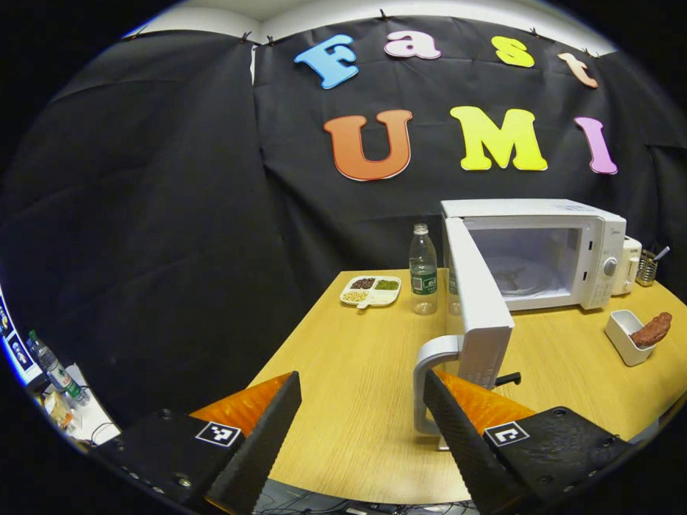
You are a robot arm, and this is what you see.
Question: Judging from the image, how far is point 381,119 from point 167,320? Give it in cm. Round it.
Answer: 97 cm

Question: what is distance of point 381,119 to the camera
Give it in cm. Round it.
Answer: 72 cm

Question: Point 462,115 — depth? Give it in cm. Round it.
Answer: 66 cm

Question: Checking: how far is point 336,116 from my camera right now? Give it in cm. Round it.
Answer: 74 cm

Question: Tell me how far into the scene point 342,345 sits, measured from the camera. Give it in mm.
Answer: 446 mm

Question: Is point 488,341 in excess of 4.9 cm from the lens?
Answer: yep

